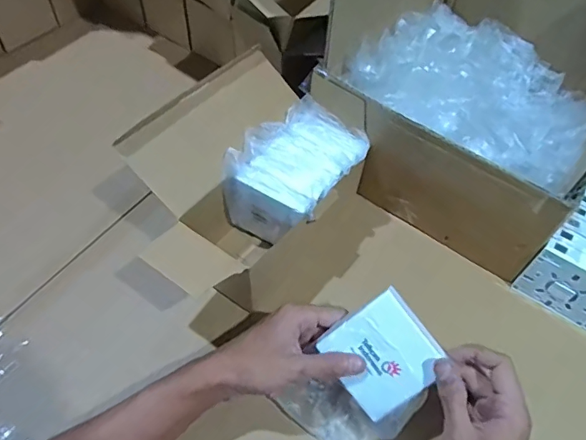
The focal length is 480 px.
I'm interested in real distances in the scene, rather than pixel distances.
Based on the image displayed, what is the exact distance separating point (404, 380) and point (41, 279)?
390 millimetres

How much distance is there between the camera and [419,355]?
40.2 centimetres

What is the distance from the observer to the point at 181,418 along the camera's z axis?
40.1cm

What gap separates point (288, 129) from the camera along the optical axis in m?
0.546

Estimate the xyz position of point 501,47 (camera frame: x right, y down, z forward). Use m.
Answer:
(0.285, -0.236, 0.641)

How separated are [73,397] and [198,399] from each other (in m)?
0.151

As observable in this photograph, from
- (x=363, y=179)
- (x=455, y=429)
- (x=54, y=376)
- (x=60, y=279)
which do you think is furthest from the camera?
(x=363, y=179)

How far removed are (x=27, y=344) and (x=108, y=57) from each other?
451mm

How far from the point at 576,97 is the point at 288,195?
1.469 feet

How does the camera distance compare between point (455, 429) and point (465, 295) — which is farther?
point (465, 295)

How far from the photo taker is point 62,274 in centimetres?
53.7

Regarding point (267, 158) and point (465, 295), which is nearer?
point (267, 158)

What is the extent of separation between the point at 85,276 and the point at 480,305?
54.8 centimetres

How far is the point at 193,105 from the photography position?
0.509 metres

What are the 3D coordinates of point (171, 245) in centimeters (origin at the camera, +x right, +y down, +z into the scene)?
(-13.4, 2.9, 54.1)

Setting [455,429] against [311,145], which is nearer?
[455,429]

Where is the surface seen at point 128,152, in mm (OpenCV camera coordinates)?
(-156, -65, 470)

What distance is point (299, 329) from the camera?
0.423 meters

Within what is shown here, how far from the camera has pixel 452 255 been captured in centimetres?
74.7

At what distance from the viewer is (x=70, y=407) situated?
466 mm

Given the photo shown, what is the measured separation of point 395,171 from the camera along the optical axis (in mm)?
564

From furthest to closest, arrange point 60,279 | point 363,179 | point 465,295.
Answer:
point 465,295 > point 363,179 > point 60,279

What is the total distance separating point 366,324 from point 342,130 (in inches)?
9.06
